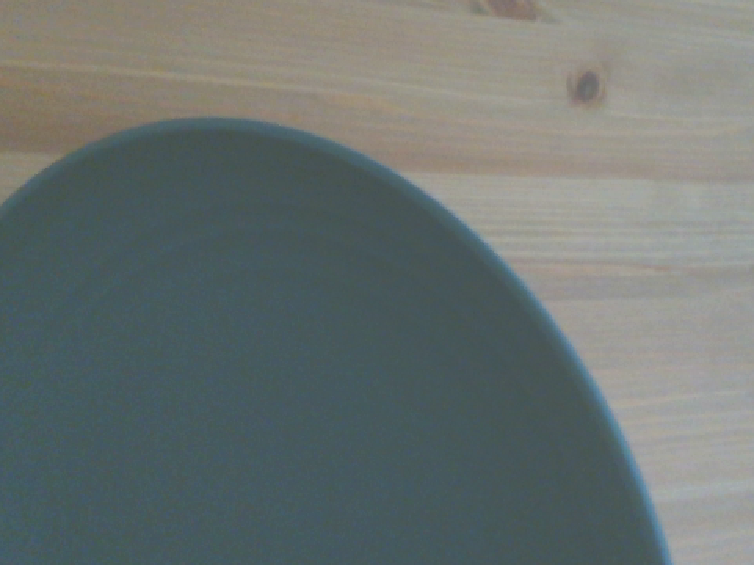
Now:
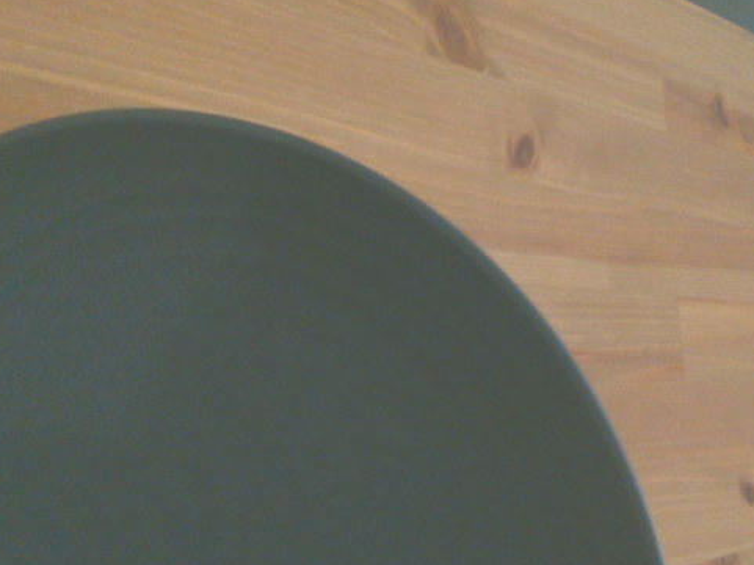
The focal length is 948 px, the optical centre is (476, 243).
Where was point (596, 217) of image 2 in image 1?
[682, 140]
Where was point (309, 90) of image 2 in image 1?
[355, 57]
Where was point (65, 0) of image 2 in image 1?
[139, 15]
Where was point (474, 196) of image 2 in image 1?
[532, 132]
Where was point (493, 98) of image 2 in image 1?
[549, 43]
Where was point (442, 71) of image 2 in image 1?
[490, 26]
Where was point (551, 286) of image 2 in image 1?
[629, 207]
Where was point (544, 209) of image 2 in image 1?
[616, 137]
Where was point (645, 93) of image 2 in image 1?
[738, 18]
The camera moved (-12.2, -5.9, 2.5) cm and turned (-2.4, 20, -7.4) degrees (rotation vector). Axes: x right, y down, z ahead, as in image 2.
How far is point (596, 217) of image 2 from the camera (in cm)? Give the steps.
In image 1: (682, 140)
Lens distortion: small
With the camera's turn undone = (682, 140) rotated by (2.4, -20, 7.4) degrees = (362, 107)
Parallax in x = 362 - 596 = -234 px
Pixels from centre = 362 - 476 = -114 px
Depth = (focal length * move right - pixels from centre * move ahead) / parallax = (948 * (-12.2) - (-114) * 2.5) / (-234) = (-11565.6 - (-285)) / (-234) = -11280.6 / (-234) = 48.2 cm
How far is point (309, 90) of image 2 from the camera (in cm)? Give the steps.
In image 1: (355, 57)
Lens distortion: small
With the camera's turn undone = (355, 57) rotated by (2.4, -20, 7.4) degrees = (18, -47)
Parallax in x = 18 - 309 = -291 px
Pixels from centre = 18 - 476 = -458 px
Depth = (focal length * move right - pixels from centre * move ahead) / parallax = (948 * (-12.2) - (-458) * 2.5) / (-291) = (-11565.6 - (-1145)) / (-291) = -10420.6 / (-291) = 35.8 cm
